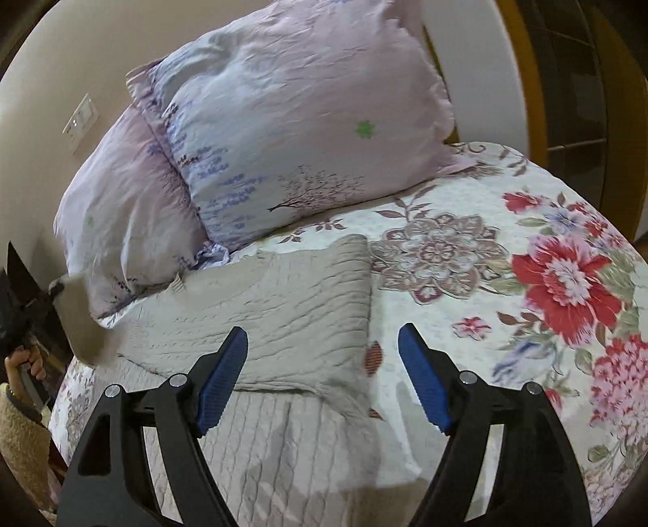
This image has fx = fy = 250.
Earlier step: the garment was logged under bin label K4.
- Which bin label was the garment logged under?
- The garment was logged under bin label K4.
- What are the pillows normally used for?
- Resting your head while sleeping
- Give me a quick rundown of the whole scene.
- A bed with a floral cover has pillows propped at the head and a beige knit garment laid out on it. Two black gripper fingers with blue pads reach in from the bottom of the frame. At the left edge, a hand is holding a black device.
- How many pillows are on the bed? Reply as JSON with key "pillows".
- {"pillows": 2}
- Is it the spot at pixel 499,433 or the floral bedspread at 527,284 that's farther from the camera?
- The floral bedspread at 527,284.
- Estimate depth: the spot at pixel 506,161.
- Roughly 28.9 cm.
